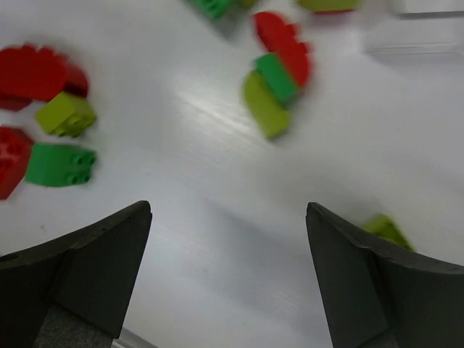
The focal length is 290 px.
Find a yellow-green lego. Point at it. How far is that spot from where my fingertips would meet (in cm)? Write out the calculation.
Where the fingertips would meet: pixel (227, 208), depth ~ 14.9 cm
Yellow-green lego: pixel (68, 115), depth ~ 21.9 cm
Forward = object depth - fingertip depth = 21.9 - 14.9 = 7.0 cm
Right of the fingertips ~ -12.6 cm
Down from the fingertips ~ -6.3 cm
Total distance = sqrt(forward**2 + right**2 + down**2) = sqrt(7.0**2 + (-12.6)**2 + (-6.3)**2) = 15.7 cm
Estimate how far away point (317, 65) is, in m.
0.227
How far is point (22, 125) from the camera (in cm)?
25.6
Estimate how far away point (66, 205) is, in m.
0.256
